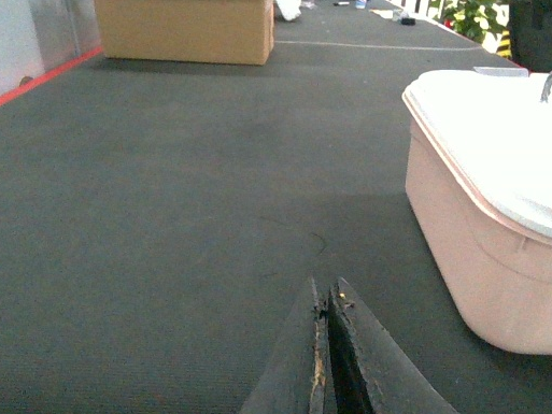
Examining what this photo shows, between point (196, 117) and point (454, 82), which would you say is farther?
point (196, 117)

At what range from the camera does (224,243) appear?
48.8 cm

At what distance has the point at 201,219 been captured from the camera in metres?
0.529

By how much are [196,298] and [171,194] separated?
0.675ft

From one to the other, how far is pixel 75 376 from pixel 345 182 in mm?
409

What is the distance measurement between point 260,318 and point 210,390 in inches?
3.12

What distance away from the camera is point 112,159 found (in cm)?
66.8

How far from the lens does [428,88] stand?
17.80 inches

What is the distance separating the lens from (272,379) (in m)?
0.069

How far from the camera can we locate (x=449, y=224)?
0.394 meters

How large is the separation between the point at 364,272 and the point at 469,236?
130 millimetres

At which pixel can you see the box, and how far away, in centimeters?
(504,253), 29.9 centimeters

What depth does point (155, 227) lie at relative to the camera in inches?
20.23

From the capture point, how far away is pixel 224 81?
103.9 centimetres

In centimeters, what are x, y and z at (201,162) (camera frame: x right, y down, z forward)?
(-11.3, -6.8, 66.6)

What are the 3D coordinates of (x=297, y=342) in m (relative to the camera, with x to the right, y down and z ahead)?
(0.004, 0.024, 0.078)

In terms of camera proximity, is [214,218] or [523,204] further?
[214,218]

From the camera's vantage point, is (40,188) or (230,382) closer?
(230,382)
